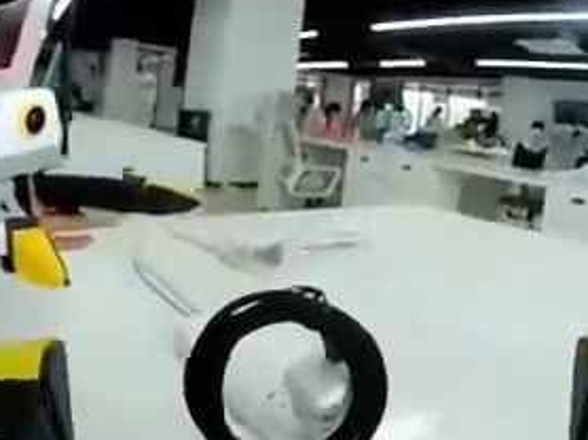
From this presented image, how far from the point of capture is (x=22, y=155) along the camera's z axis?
28.8 cm

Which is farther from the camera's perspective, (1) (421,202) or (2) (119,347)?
(1) (421,202)

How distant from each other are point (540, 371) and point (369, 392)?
0.238 m

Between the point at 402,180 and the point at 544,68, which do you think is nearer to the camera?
the point at 402,180

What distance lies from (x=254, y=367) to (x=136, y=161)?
2.017 m

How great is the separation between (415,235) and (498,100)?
470.2cm

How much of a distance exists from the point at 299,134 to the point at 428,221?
8.998 feet

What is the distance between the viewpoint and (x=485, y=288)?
0.565 meters

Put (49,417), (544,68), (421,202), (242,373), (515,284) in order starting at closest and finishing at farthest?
(49,417) < (242,373) < (515,284) < (421,202) < (544,68)

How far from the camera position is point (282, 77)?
4760 mm

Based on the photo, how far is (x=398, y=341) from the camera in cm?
41.3

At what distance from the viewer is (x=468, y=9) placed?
4231 mm

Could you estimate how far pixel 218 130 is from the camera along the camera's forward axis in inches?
183.27

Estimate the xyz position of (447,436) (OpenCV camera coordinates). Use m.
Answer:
(0.101, 0.153, 0.268)

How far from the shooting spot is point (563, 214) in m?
1.982

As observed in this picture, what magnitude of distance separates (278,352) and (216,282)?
22.4cm

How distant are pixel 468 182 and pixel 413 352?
2646 mm

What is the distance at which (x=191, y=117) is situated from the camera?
4777 millimetres

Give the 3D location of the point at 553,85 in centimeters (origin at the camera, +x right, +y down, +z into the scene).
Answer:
(301.3, -147.8, 436.6)

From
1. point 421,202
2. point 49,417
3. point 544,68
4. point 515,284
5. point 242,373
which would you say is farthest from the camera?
point 544,68

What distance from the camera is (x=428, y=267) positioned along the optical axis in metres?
0.642

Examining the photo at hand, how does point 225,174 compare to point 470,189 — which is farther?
point 225,174

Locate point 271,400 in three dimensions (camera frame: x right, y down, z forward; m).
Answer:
(-0.015, 0.118, 0.272)
